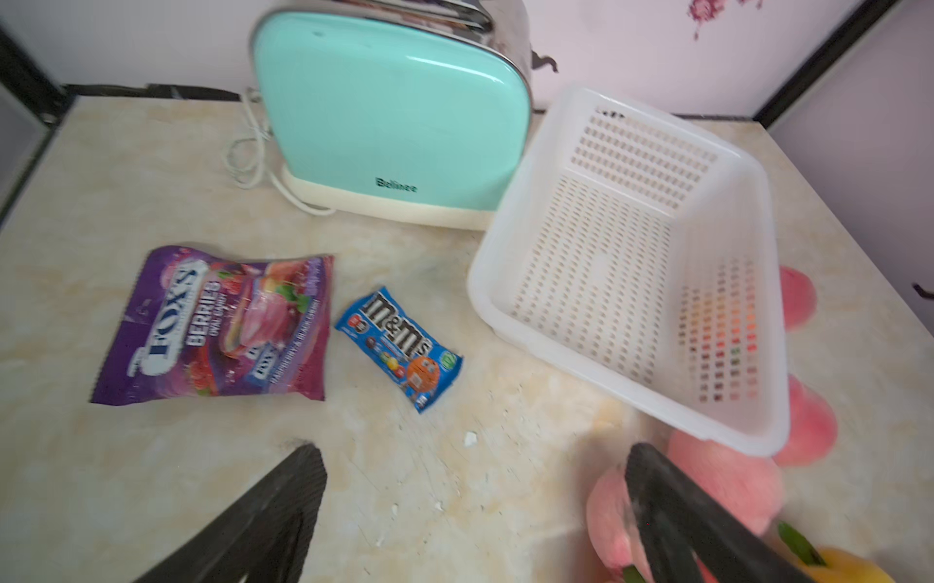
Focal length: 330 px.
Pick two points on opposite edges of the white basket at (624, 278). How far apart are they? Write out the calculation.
Real size ~ 26.7 cm
Edge pixels: (507, 188), (783, 325)
Size in the image = sqrt((783 - 507)**2 + (325 - 188)**2) = 308 px
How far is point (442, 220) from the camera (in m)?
0.377
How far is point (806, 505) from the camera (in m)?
0.320
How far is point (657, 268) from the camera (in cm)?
41.9
